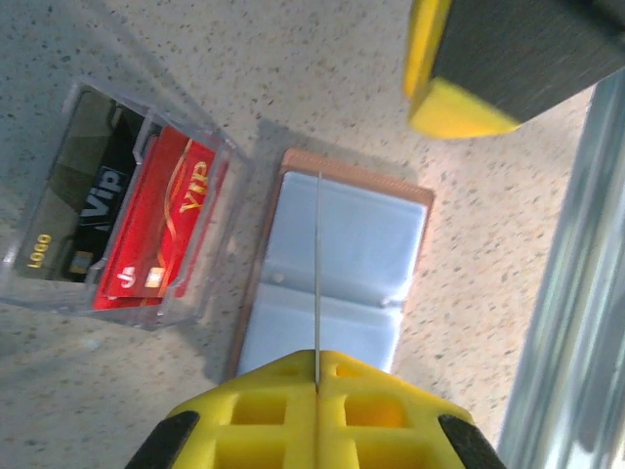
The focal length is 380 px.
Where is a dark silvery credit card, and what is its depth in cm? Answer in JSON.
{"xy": [68, 234], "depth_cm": 17.3}
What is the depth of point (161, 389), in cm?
23.0
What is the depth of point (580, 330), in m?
0.283
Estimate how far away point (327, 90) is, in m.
0.245
